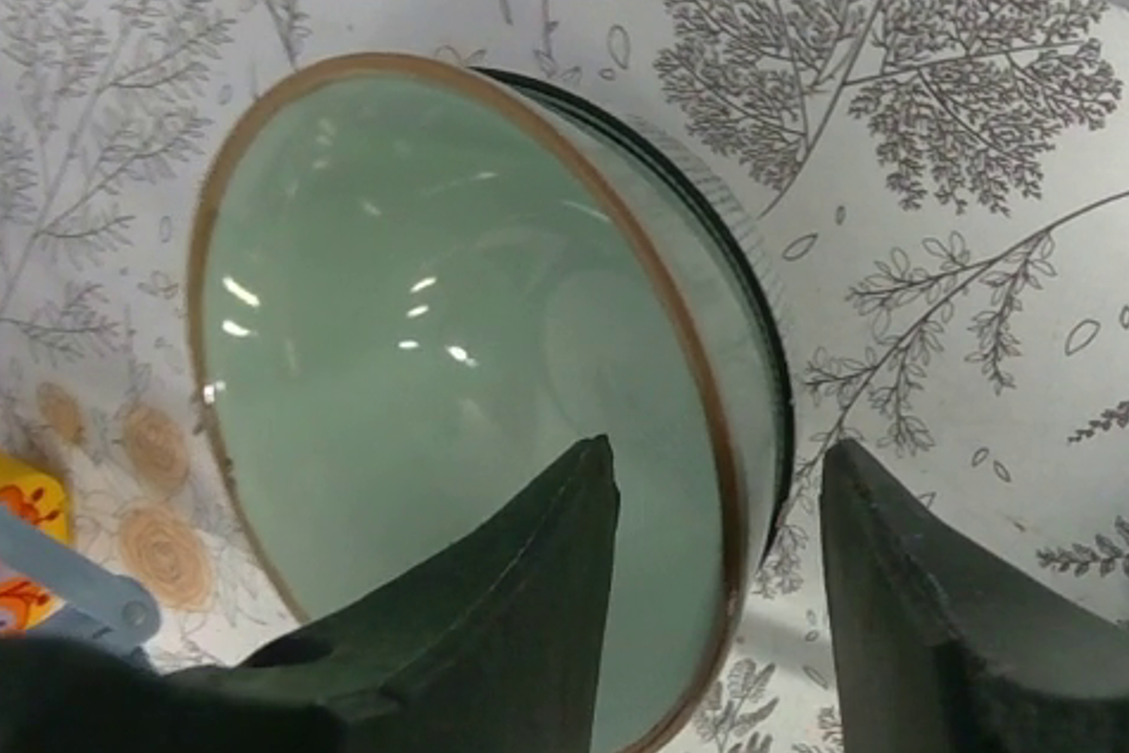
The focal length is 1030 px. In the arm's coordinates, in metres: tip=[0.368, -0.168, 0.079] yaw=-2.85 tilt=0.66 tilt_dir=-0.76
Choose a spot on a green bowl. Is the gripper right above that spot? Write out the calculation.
Green bowl: at (371, 350)
Where the gripper would land: (849, 317)
Error right in the image ≈ -0.069 m
Error up in the image ≈ 0.006 m (measured in the arm's xy plane; from this camera angle, the point appears below the landing spot)
Image right, in the arm's axes = (cos(yaw), sin(yaw)) = (cos(-2.85), sin(-2.85)) = (-0.958, -0.287)
Image up, in the arm's axes = (-sin(yaw), cos(yaw)) = (0.287, -0.958)
Move = error right × image right + error up × image up = -0.069 × (-0.958, -0.287) + 0.006 × (0.287, -0.958) = (0.068, 0.014) m
Goal = tip + move = (0.368, -0.168) + (0.068, 0.014) = (0.436, -0.154) m
Length of the move = √(0.068² + 0.014²) = 0.069 m
Lined up (within 0.02 m)? 0.069 ≥ 0.02, so no
